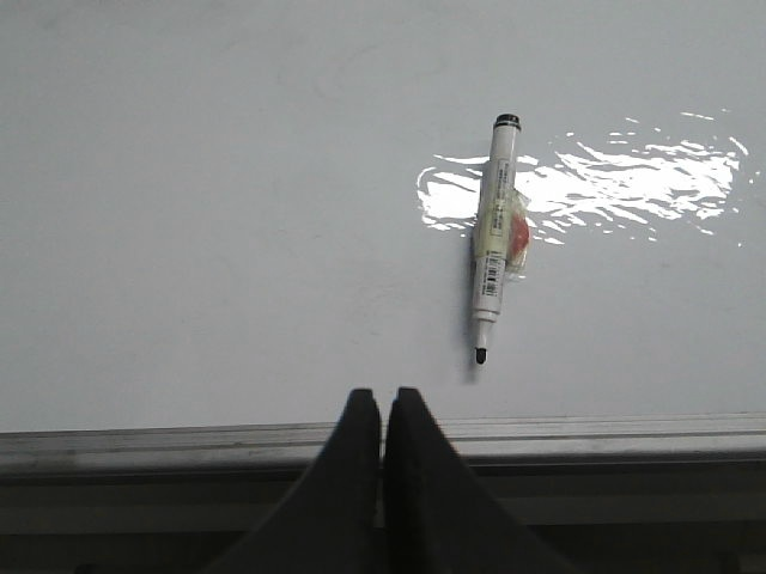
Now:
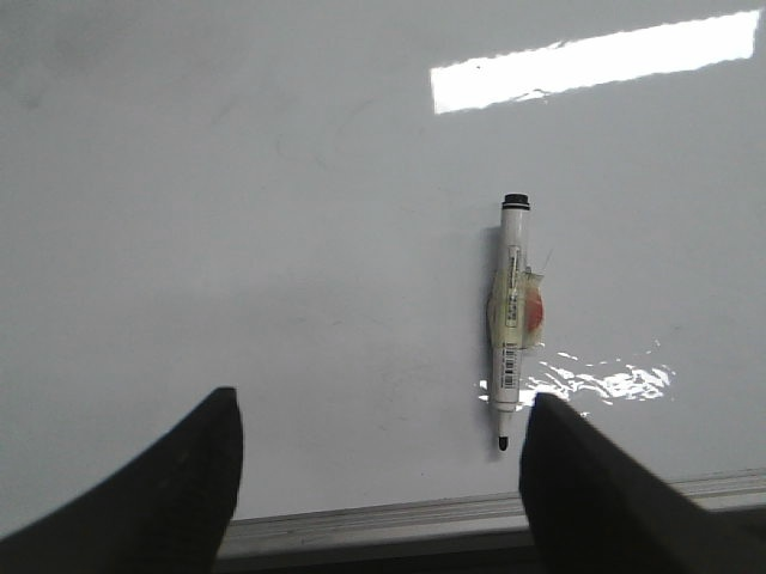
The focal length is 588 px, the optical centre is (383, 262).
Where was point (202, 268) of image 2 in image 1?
[187, 175]
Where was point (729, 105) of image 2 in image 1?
[711, 74]
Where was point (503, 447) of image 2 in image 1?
[480, 360]
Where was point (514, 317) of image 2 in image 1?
[499, 226]
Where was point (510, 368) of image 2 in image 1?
[493, 276]
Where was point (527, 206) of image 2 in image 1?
[518, 126]
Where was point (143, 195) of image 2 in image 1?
[139, 107]
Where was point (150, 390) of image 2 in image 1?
[110, 285]
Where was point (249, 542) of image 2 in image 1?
[191, 450]
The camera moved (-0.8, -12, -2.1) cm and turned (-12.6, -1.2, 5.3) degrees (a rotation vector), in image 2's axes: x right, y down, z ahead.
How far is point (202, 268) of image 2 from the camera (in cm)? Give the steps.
Match in image 1: (187, 175)
Lens distortion: small
Corrected for the turn = (187, 175) rotated by (12.6, 1.2, -5.3) degrees = (176, 57)
Disparity in y = 57 − 268 = -211 px
Pixels from centre = 57 − 262 = -205 px
Depth = (focal length × move down − pixels from centre × move ahead) / disparity = (588 × (-12) − (-205) × (-2.1)) / (-211) = (-7056 − 430.5) / (-211) = -7486.5 / (-211) = 35.5 cm
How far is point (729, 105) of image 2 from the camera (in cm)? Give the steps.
Match in image 1: (711, 74)
Lens distortion: small
Corrected for the turn = (711, 74) rotated by (12.6, 1.2, -5.3) degrees = (737, -121)
Disparity in y = -121 − 105 = -226 px
Pixels from centre = -121 − 262 = -383 px
Depth = (focal length × move down − pixels from centre × move ahead) / disparity = (588 × (-12) − (-383) × (-2.1)) / (-226) = (-7056 − 804.3) / (-226) = -7860.3 / (-226) = 34.8 cm
